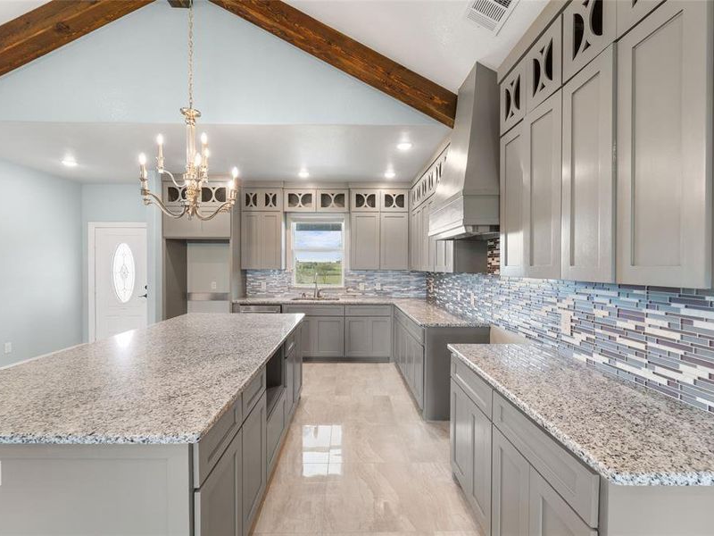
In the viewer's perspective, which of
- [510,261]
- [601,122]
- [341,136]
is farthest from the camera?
[341,136]

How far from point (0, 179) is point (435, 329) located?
221 inches

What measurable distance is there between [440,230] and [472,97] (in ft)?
3.25

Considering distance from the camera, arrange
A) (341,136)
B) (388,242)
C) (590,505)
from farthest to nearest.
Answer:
(388,242) > (341,136) > (590,505)

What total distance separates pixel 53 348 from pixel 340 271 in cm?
442

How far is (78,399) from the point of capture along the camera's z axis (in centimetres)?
135

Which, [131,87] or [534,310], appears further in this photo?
[131,87]

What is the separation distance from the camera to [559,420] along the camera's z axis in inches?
48.1

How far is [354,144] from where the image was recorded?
3777mm

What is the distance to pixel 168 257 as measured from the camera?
5145 mm

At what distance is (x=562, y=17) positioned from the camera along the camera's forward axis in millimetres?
1697

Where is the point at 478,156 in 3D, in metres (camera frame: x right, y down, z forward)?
(0.83, -0.76, 2.49)

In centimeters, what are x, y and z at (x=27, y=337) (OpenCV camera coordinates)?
(-452, 95, 495)

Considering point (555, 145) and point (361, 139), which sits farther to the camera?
point (361, 139)

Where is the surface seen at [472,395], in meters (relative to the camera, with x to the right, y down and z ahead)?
(0.62, 0.69, 1.97)

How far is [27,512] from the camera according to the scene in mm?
1156

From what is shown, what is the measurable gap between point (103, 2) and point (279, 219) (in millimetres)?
3026

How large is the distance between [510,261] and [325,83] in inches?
90.3

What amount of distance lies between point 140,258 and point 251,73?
3955 mm

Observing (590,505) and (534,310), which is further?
(534,310)

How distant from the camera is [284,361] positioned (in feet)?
9.62

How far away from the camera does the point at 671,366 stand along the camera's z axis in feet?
4.61

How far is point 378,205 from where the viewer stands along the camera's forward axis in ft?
18.2
